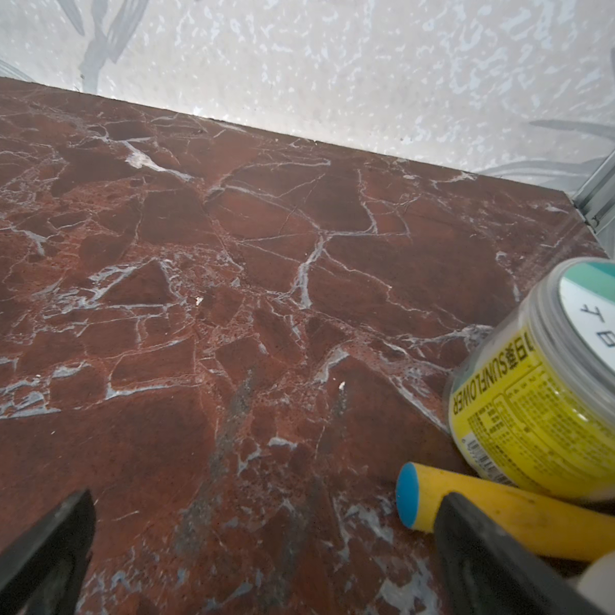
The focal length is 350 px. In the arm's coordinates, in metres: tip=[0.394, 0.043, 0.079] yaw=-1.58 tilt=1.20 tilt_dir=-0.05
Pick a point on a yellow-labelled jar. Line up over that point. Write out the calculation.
Yellow-labelled jar: pixel (612, 372)
Where the gripper would land: (243, 555)
Error right in the image ≈ 0.120 m
Error up in the image ≈ 0.041 m
Image right, in the arm's axes = (cos(yaw), sin(yaw)) = (cos(-1.58), sin(-1.58)) = (-0.009, -1.000)
Image up, in the arm's axes = (-sin(yaw), cos(yaw)) = (1.000, -0.009)
Move = error right × image right + error up × image up = 0.120 × (-0.009, -1.000) + 0.041 × (1.000, -0.009) = (0.040, -0.120) m
Goal = tip + move = (0.394, 0.043) + (0.040, -0.120) = (0.434, -0.077) m
Length of the move = √(0.040² + (-0.120)²) = 0.126 m
Lined up before the move (within 0.02 m)? 0.126 ≥ 0.02, so no
